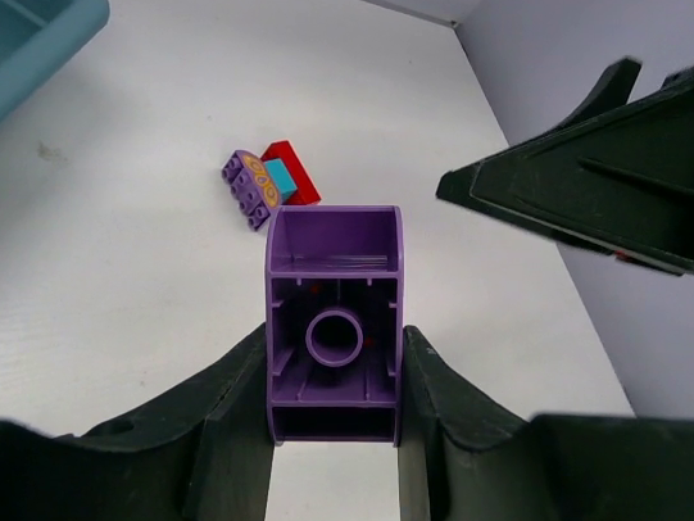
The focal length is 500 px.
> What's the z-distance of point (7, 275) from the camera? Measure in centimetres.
31.1
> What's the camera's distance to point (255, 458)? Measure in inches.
4.3
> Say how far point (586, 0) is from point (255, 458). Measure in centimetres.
79.3
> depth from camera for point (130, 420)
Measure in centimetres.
7.9
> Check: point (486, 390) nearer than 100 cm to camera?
yes
